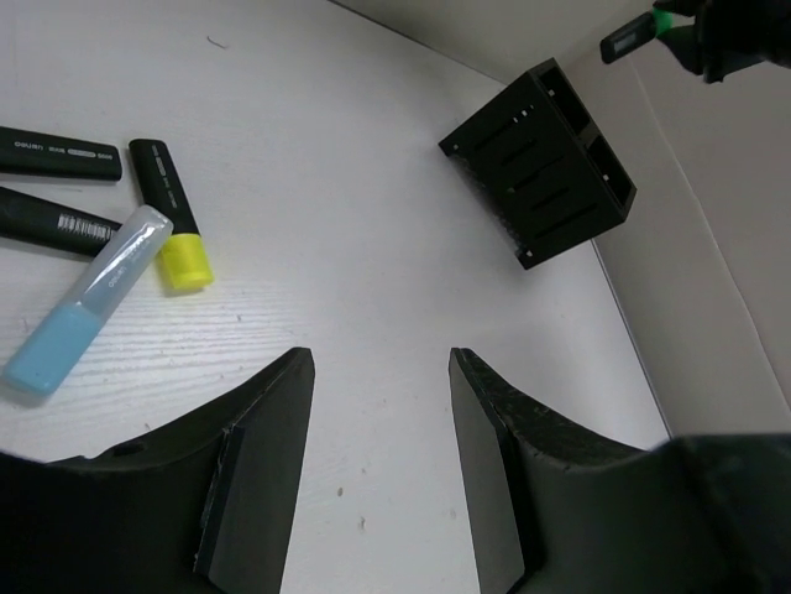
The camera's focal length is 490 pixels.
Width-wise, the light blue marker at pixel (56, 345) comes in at 22mm.
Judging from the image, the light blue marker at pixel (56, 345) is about 115mm long.
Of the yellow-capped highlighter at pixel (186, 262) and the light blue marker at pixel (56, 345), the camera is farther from the yellow-capped highlighter.
